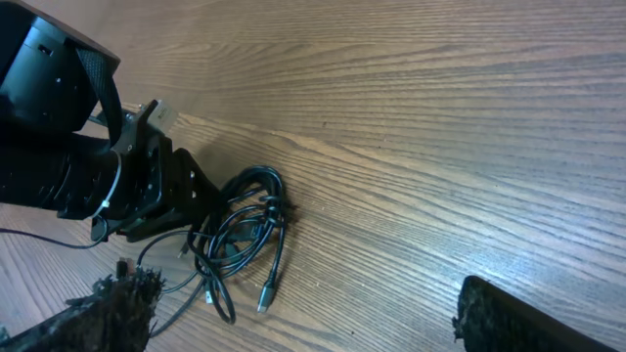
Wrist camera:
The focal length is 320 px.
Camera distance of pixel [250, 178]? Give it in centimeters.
~35.3 cm
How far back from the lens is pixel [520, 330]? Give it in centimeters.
~6.9 cm
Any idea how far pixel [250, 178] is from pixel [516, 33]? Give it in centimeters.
~28.7 cm
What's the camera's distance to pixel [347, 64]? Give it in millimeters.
~351 mm
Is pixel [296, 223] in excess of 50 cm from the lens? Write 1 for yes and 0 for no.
0
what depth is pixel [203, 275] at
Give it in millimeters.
~323 mm
